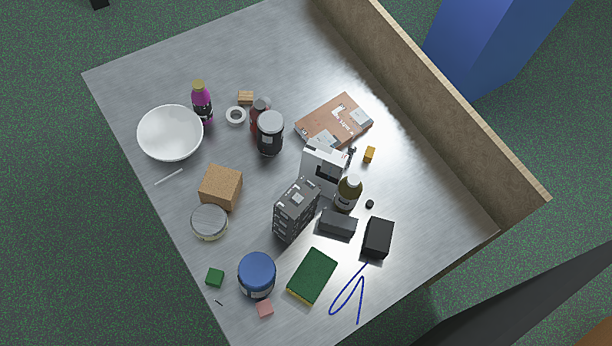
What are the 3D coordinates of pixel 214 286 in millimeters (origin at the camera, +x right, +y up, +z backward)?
(-203, -253, -1083)

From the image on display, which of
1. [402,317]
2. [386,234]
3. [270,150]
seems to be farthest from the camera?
[402,317]

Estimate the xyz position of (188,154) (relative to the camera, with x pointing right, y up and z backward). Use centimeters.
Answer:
(-28.4, 4.5, -117.4)

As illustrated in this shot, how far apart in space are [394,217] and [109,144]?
1328mm

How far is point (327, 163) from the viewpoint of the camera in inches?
41.49

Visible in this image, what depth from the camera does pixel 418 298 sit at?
1841 mm

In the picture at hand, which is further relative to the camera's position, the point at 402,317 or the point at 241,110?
the point at 402,317

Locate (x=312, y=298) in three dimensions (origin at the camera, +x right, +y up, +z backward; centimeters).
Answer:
(1.5, -27.3, -106.1)

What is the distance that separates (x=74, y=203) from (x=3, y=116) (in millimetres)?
519

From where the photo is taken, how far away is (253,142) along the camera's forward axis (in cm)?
126.0

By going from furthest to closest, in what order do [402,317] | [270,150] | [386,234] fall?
[402,317]
[270,150]
[386,234]

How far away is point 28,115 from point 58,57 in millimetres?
311

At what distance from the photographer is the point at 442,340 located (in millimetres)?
1235

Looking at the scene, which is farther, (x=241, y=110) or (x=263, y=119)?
(x=241, y=110)

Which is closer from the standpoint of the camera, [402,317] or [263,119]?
[263,119]

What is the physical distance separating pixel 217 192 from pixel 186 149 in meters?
0.179

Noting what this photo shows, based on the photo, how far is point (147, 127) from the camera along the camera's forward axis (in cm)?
122.4

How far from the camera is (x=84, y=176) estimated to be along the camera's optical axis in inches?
76.31

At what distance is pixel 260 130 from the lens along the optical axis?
1.143m

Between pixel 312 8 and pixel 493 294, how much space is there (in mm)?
1267

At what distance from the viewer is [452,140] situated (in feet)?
4.141

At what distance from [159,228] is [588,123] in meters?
1.997

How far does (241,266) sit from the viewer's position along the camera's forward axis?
1.009 metres
